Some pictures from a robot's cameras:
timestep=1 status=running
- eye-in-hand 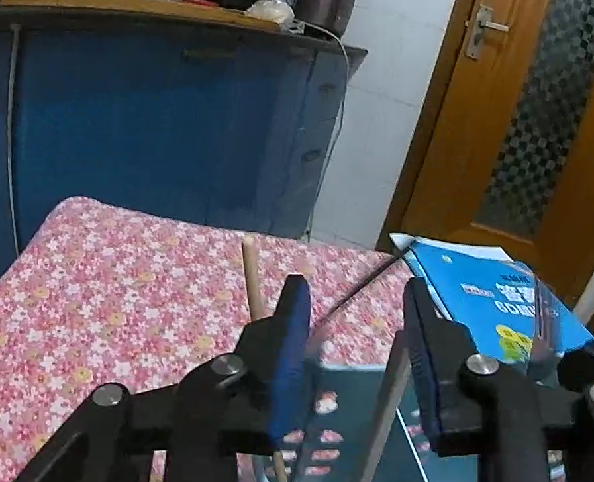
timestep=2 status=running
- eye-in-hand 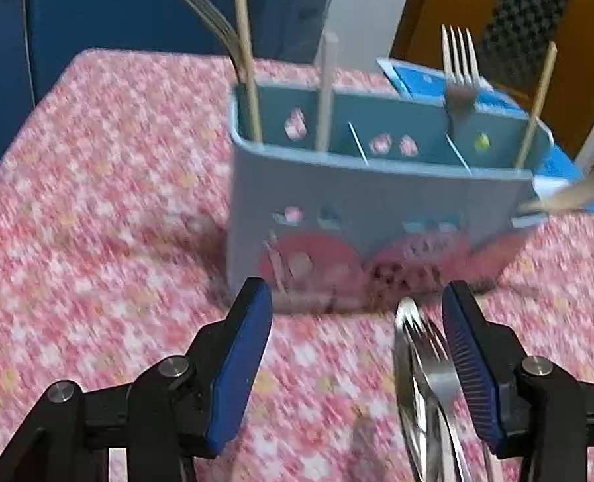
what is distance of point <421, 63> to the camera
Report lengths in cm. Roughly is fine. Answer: 131 cm
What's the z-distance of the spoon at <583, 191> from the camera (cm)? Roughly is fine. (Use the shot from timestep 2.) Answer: 20 cm
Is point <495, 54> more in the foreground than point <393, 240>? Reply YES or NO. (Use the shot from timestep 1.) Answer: NO
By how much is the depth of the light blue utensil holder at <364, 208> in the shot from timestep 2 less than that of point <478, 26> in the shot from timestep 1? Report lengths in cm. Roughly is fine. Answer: 89 cm
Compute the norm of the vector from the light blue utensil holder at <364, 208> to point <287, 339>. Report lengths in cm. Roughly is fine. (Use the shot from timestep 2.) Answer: 9 cm
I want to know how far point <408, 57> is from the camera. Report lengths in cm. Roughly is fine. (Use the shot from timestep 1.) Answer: 131 cm
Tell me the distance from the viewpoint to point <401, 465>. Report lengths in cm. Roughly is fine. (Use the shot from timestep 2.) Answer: 18 cm
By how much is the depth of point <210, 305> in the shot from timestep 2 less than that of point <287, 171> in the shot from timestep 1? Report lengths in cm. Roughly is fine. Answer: 100 cm
